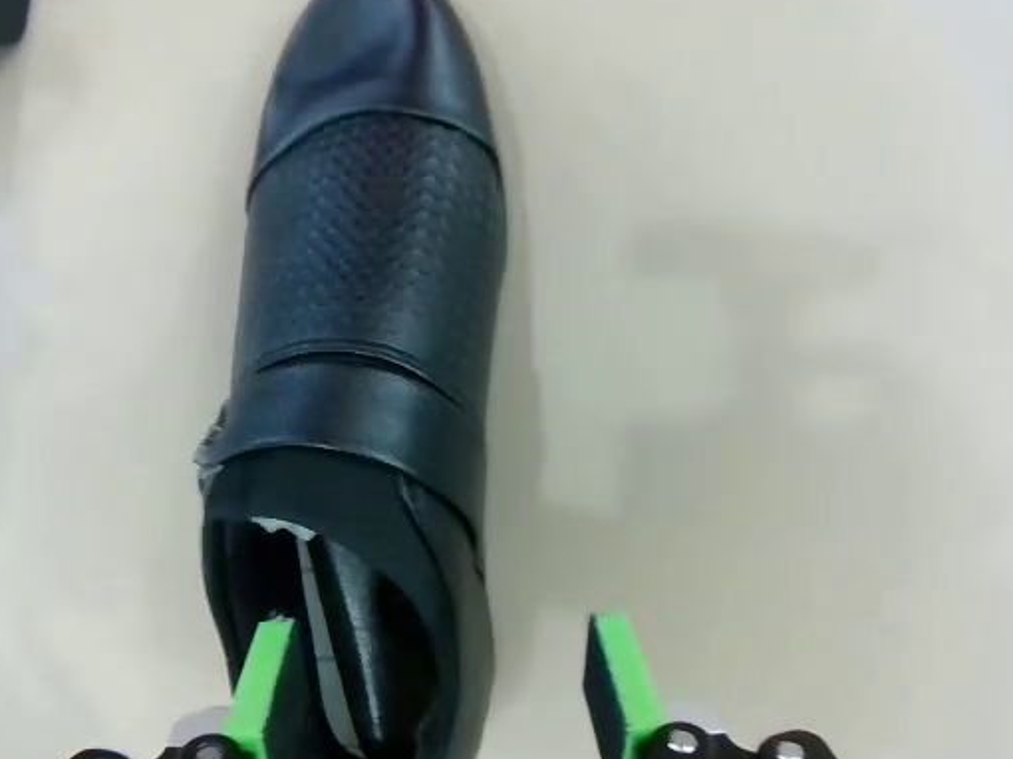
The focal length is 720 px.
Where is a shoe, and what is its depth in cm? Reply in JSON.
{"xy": [340, 459], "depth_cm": 15.9}
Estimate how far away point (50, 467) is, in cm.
29.4
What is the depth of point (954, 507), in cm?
20.3
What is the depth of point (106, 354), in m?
0.28
